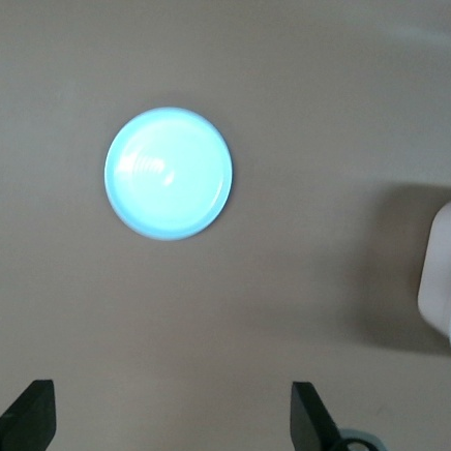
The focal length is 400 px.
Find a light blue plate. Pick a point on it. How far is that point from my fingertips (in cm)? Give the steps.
Where the fingertips would meet: pixel (172, 404), depth ≈ 16.4 cm
Light blue plate: pixel (168, 166), depth ≈ 59.1 cm
Forward = object depth - fingertip depth = 59.1 - 16.4 = 42.7 cm
Right of the fingertips ≈ -3.3 cm
Down from the fingertips ≈ -19.0 cm
Distance = √(forward² + right² + down²) = √(42.7² + (-3.3)² + (-19.0)²) = 46.9 cm
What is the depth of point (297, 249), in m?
0.612
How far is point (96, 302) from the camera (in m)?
0.631
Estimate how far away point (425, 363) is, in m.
0.630
